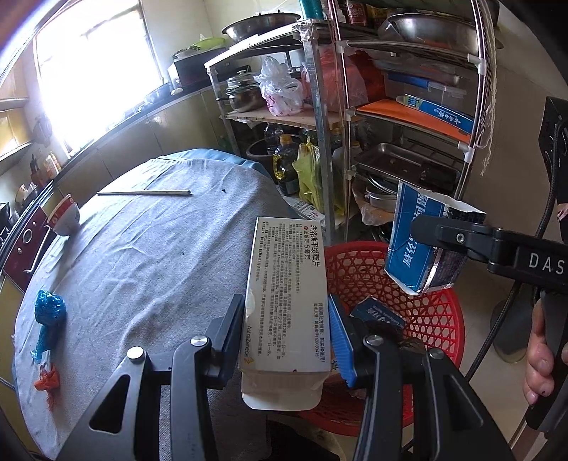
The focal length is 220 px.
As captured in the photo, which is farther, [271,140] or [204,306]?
[271,140]

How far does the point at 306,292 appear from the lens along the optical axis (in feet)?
0.377

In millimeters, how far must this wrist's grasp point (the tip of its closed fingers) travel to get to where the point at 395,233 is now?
92

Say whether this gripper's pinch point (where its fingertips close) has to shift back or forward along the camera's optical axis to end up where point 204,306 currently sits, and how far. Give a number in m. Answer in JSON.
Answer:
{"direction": "forward", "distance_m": 0.068}

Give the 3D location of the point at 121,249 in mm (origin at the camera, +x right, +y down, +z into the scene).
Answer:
(-274, 9, 296)

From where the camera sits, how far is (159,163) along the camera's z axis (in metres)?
0.534

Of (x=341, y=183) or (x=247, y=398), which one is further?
(x=341, y=183)

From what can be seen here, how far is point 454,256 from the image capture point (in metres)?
0.120

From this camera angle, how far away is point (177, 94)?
1.120 meters

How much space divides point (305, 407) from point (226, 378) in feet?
0.199

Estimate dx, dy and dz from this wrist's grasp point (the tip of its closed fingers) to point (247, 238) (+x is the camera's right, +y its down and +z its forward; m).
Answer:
(-0.040, -0.040, 0.114)

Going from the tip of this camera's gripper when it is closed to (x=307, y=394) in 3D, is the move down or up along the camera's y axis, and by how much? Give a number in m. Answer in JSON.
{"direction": "down", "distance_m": 0.046}

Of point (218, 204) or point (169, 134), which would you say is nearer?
point (218, 204)

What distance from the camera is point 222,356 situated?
2.86 inches

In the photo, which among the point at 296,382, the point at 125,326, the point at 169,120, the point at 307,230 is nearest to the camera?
the point at 296,382

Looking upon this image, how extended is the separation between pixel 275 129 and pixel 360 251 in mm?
898

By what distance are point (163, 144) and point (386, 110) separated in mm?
1439

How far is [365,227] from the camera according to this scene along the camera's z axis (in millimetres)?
790

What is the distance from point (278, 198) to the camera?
0.307 metres

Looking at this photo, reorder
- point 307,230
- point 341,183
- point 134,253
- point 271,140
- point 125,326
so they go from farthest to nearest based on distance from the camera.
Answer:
point 271,140
point 341,183
point 134,253
point 125,326
point 307,230

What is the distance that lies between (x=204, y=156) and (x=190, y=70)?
138.9 centimetres

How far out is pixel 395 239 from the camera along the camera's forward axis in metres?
0.144

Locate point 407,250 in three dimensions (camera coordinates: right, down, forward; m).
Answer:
(0.087, 0.005, 0.135)

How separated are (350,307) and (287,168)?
66.7 centimetres

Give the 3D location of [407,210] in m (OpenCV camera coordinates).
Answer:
(0.084, -0.022, 0.129)

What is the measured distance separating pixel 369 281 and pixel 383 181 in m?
0.330

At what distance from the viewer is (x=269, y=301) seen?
11.0 cm
